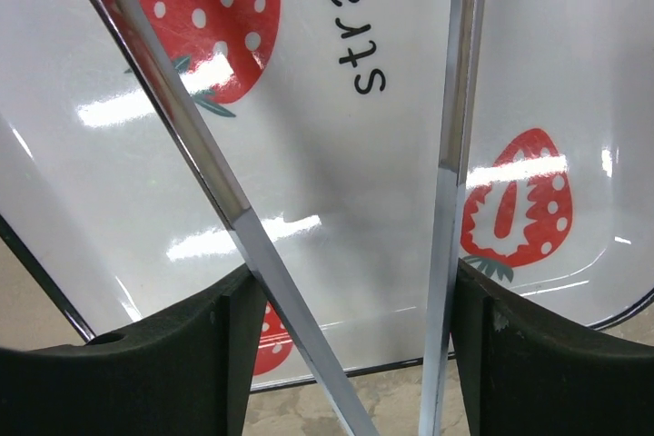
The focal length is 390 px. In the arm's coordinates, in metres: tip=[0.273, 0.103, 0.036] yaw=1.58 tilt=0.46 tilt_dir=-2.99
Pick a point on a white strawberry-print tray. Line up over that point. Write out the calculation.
White strawberry-print tray: pixel (314, 74)
Where the gripper would land: (360, 238)
Error right in the image ≈ -0.016 m
Error up in the image ≈ 0.066 m
Image right, in the arm's axes = (cos(yaw), sin(yaw)) = (cos(1.58), sin(1.58)) = (-0.009, 1.000)
Image up, in the arm's axes = (-sin(yaw), cos(yaw)) = (-1.000, -0.009)
Move = error right * image right + error up * image up = -0.016 * (-0.009, 1.000) + 0.066 * (-1.000, -0.009) = (-0.066, -0.017) m
Target = tip + move = (0.273, 0.103) + (-0.066, -0.017) = (0.207, 0.086) m
Distance to move = sqrt((-0.066)^2 + (-0.017)^2) = 0.068 m
Lined up before moving (within 0.02 m)? 0.068 >= 0.02, so no
